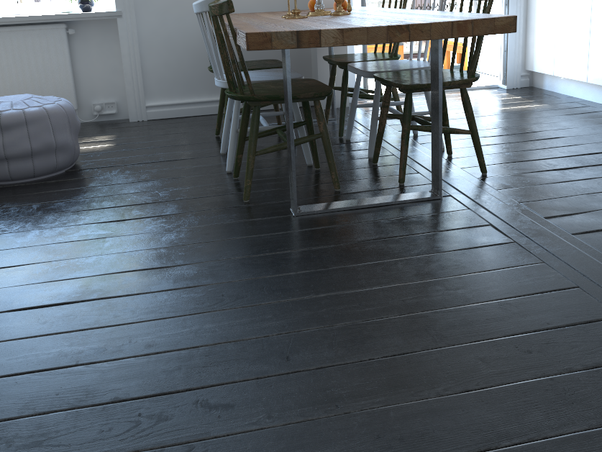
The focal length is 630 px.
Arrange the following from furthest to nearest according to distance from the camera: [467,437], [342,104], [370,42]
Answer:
[342,104] > [370,42] > [467,437]

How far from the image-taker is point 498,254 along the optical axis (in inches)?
80.4

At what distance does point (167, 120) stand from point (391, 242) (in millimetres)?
2703

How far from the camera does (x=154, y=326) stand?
1739 mm

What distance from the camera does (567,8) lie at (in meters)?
4.28

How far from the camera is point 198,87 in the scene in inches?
177

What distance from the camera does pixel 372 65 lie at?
330 cm

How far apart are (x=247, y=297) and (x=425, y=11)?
5.88 ft

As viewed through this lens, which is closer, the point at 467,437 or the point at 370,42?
the point at 467,437

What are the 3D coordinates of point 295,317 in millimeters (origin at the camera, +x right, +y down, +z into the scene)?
(-15, 242, 1742)

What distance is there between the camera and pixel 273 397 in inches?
56.0

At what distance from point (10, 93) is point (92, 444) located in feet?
11.9

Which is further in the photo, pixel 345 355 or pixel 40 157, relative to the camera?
pixel 40 157

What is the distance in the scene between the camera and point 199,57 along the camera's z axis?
442 centimetres

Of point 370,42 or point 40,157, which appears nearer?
point 370,42

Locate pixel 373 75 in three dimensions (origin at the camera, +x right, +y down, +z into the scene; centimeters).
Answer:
(34, -71, 293)

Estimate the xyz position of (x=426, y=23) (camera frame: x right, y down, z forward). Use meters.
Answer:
(0.45, -0.73, 2.21)

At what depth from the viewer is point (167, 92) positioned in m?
4.46

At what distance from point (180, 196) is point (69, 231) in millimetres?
515

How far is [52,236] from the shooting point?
2416mm

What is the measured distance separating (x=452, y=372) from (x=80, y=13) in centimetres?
367

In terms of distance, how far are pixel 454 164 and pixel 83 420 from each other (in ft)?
7.05

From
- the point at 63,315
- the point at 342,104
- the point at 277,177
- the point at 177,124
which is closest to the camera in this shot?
the point at 63,315
